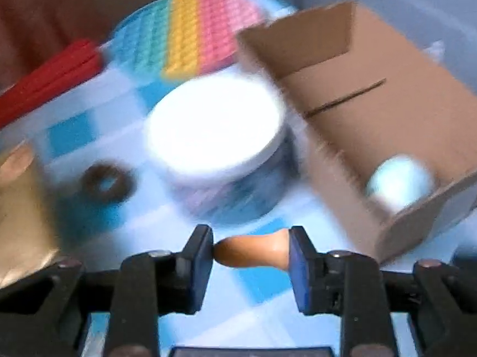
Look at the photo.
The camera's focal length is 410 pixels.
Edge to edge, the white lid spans four inches.
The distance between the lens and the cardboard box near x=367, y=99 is fifteen inches.
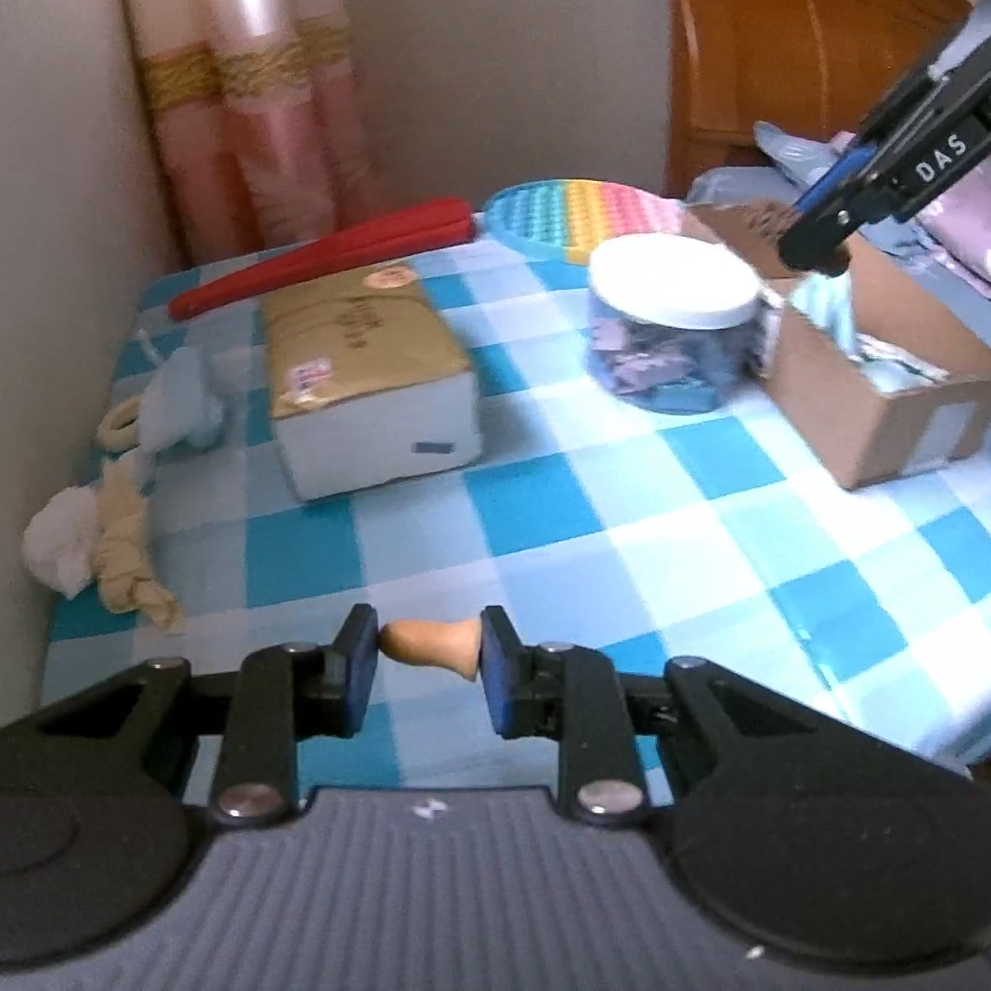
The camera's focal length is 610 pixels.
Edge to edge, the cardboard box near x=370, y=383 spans four inches.
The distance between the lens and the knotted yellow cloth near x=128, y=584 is ten inches.
